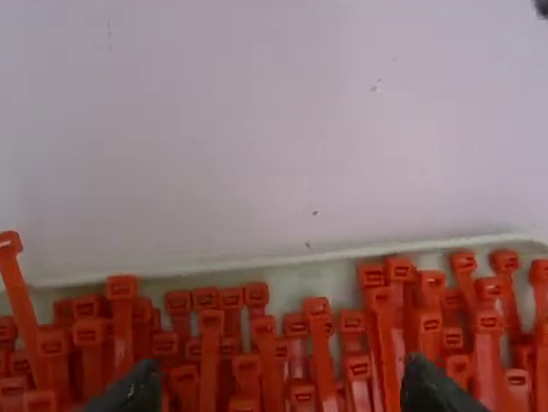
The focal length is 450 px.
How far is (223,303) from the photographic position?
0.164 metres

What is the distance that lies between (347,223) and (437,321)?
2.02 inches

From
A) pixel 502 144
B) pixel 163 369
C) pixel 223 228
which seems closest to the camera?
pixel 163 369

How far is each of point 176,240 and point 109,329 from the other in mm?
41

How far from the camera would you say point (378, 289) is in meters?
0.162

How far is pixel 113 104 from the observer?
18.4 centimetres

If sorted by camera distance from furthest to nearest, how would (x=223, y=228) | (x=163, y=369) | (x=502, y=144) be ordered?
(x=502, y=144) > (x=223, y=228) > (x=163, y=369)

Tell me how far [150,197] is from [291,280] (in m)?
0.064

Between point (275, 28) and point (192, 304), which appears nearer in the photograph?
point (192, 304)

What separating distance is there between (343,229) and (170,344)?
0.079 m

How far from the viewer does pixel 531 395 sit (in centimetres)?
16.5

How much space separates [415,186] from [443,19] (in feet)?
0.274

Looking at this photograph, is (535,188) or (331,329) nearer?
(331,329)

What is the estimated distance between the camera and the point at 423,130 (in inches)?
7.72

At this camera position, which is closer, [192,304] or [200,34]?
[192,304]

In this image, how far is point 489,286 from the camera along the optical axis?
0.170 metres

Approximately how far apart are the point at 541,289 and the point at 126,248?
0.162m

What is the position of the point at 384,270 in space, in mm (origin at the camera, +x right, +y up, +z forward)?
(41, -24, 166)

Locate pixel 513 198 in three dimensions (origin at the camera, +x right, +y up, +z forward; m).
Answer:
(0.104, 0.003, 0.193)

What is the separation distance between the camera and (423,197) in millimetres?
189

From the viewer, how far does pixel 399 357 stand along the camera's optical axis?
160 millimetres

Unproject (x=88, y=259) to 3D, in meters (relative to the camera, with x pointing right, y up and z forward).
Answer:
(-0.070, -0.020, 0.170)

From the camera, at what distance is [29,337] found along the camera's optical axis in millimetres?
145
